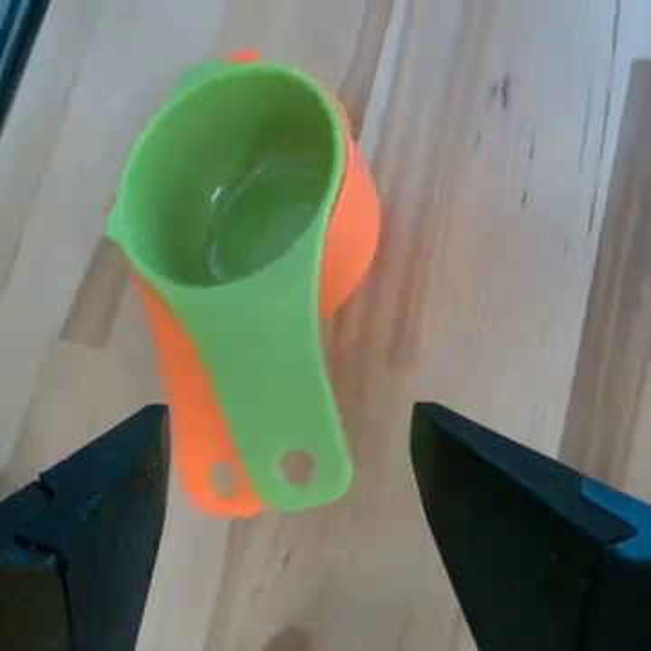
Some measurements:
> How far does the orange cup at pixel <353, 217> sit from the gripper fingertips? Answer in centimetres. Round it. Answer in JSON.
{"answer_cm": 9}
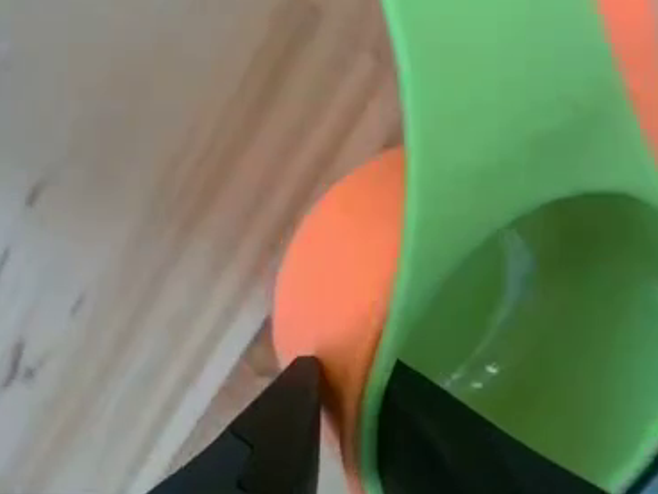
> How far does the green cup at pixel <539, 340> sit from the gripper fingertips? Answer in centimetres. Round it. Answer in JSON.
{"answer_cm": 6}
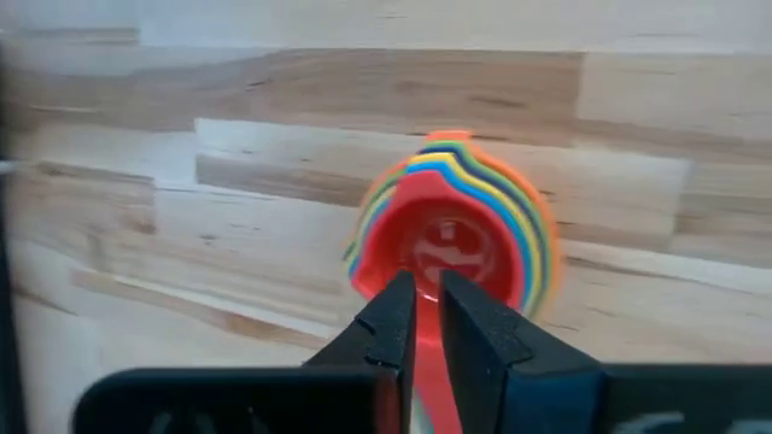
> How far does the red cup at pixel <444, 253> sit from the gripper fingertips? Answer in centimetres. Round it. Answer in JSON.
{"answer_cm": 5}
